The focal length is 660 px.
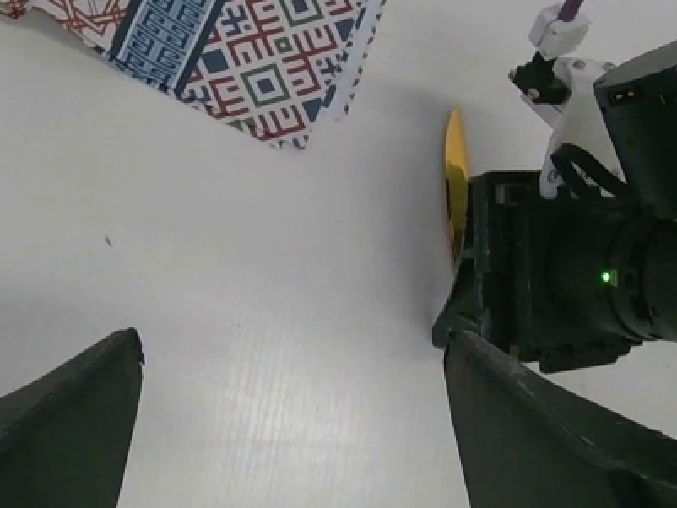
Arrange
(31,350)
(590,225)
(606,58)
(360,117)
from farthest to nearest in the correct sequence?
(606,58)
(360,117)
(31,350)
(590,225)

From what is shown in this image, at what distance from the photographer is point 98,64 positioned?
0.385 m

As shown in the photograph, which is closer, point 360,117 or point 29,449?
point 29,449

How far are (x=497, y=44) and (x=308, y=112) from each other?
15.1 cm

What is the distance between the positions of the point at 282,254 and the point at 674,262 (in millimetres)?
216

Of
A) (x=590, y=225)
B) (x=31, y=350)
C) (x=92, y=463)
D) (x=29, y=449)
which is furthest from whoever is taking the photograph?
(x=31, y=350)

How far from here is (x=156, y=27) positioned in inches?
15.44

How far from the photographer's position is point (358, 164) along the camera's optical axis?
424 mm

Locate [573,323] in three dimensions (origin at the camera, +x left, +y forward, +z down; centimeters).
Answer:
(-10.9, 31.3, 3.2)

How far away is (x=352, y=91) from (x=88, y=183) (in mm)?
175

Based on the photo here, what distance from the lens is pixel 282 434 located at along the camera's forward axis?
38.1 centimetres

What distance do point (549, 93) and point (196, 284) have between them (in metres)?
0.214

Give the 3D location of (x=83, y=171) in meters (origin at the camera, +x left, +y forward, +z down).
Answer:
(0.146, 0.372, -0.048)

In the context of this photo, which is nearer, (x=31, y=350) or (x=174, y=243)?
(x=31, y=350)

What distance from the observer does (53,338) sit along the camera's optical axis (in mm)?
352

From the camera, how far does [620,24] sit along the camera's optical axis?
0.508 metres

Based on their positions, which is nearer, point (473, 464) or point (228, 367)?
point (473, 464)

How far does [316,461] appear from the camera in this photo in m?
0.384

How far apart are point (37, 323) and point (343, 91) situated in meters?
0.232

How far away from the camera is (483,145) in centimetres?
45.4

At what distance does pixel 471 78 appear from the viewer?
18.15 inches

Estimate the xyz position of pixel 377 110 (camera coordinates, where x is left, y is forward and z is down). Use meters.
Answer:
(-0.025, 0.435, -0.093)
